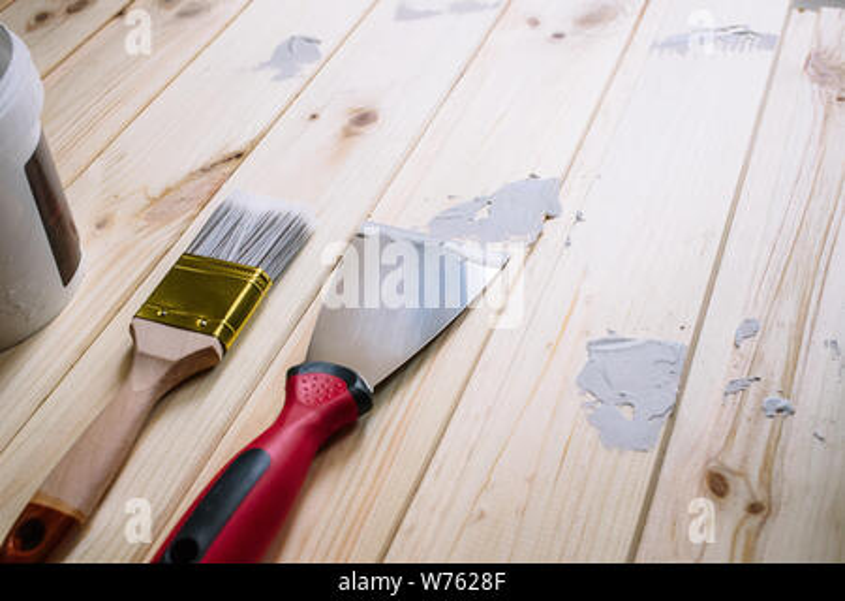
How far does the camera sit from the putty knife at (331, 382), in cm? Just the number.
52.7
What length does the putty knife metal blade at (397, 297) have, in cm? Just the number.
9.7
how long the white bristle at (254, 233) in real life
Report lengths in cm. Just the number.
5.4
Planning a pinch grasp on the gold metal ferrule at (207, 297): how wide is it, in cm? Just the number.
5.6
